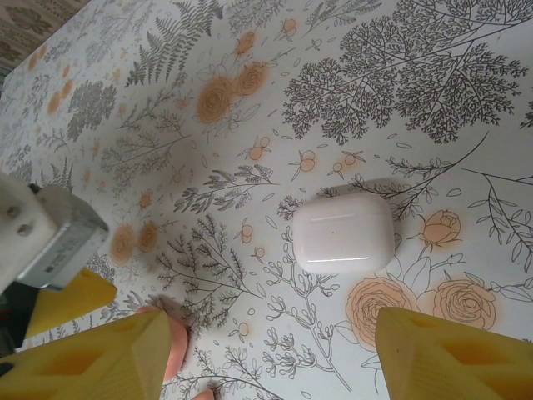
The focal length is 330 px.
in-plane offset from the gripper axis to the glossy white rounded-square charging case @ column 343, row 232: right: 0.041 meters / down: 0.021 meters
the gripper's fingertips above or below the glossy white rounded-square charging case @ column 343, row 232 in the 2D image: below
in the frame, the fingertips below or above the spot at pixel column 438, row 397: above
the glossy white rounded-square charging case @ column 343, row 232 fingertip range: 0.097 meters
